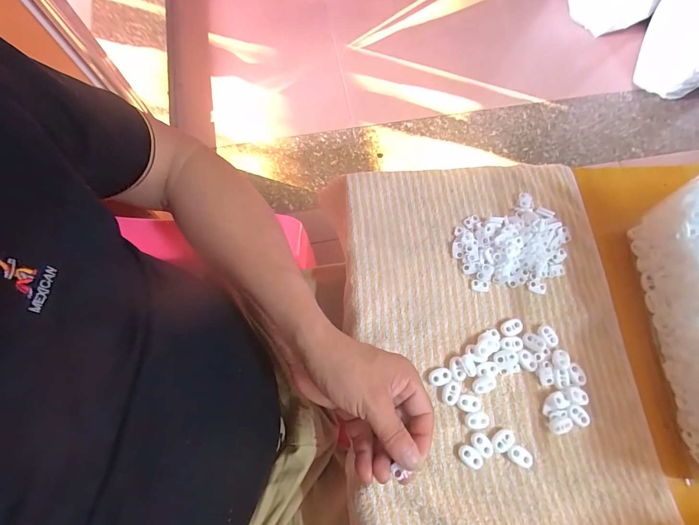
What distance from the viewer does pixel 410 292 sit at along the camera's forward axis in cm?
35.3

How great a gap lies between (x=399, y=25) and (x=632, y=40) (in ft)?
2.866

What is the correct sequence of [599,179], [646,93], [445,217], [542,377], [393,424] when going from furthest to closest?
[646,93]
[599,179]
[445,217]
[542,377]
[393,424]

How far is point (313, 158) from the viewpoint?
3.199 ft

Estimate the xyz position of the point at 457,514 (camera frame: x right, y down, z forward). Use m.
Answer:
(0.095, 0.220, 0.291)

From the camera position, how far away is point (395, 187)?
389mm

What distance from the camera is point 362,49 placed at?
1104 millimetres

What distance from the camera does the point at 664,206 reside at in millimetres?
318

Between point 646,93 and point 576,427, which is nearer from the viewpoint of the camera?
point 576,427

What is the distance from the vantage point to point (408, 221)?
0.376m

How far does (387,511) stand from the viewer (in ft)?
0.963

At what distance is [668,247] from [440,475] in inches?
11.97

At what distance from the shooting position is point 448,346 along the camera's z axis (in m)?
0.337

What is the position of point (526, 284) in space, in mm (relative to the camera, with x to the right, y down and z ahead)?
(191, 24, 357)

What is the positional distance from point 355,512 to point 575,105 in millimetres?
1320

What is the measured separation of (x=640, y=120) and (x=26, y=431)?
1.529 meters

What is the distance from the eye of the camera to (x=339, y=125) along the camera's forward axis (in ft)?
3.348

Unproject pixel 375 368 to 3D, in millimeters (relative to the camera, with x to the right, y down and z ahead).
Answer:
(20, 83, 260)

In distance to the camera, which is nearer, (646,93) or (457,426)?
(457,426)

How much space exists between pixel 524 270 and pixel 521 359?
9.4 cm

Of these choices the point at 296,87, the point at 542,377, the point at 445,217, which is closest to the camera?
the point at 542,377

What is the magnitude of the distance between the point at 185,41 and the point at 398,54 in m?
0.683
